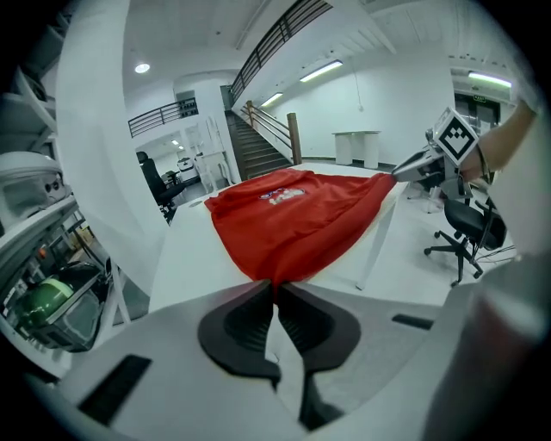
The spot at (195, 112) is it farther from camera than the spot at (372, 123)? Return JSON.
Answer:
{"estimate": true}
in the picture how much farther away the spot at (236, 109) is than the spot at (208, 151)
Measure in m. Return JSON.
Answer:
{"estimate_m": 0.94}
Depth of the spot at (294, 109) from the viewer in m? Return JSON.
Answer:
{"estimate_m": 3.58}
